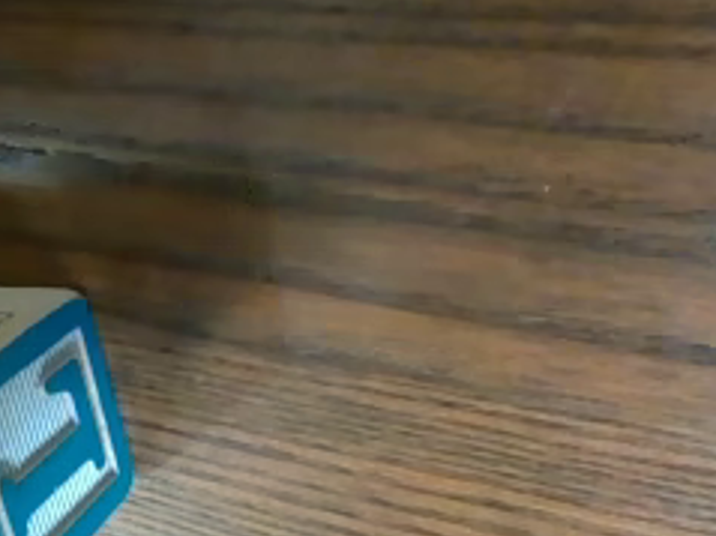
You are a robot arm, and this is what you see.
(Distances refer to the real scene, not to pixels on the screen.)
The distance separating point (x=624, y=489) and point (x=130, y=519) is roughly 68 mm.
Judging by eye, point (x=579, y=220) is 95 mm from the camera.
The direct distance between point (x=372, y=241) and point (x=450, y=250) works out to 8 mm.
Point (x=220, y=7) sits 97 mm from the camera.
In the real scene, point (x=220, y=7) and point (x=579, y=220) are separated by 40 mm, point to point.
